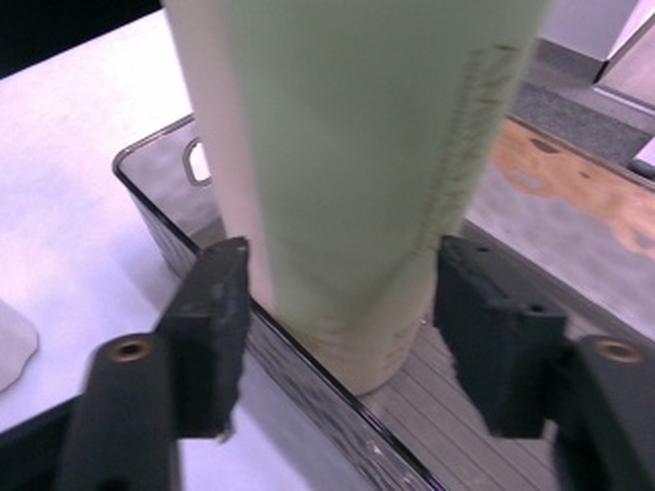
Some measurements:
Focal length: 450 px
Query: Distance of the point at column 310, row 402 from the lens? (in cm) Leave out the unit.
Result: 17.7
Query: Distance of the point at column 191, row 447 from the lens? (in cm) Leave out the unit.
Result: 19.4
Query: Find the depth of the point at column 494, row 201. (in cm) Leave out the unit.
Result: 25.2
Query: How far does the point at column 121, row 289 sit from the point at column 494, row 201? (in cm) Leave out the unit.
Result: 21.3
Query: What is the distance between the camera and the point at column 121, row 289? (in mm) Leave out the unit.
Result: 241
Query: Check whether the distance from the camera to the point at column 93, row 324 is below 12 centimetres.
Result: no
